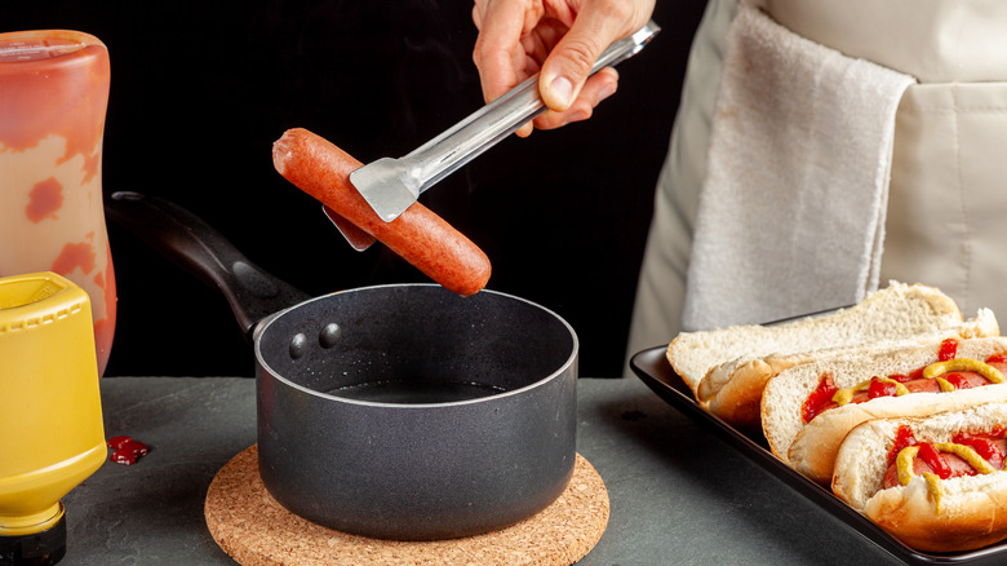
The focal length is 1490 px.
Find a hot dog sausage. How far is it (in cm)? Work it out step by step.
Position in the image: (394, 234)
Edges: (278, 141), (484, 283)
Span in pixels = √((484 − 278)² + (283 − 141)²) = 250 px
Physical span ≈ 11.5 cm
Depth = focal length × physical span / span in pixels = 1490 × 11.5 / 250 = 68.5 cm
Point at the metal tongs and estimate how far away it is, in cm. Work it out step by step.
Position in the image: (460, 145)
Edges: (336, 222), (653, 23)
Span in pixels = √((653 − 336)² + (222 − 23)²) = 374 px
Physical span ≈ 17.5 cm
Depth = focal length × physical span / span in pixels = 1490 × 17.5 / 374 = 69.7 cm
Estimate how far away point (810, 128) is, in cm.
100.4
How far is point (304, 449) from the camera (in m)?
0.662
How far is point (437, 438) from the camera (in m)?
0.646
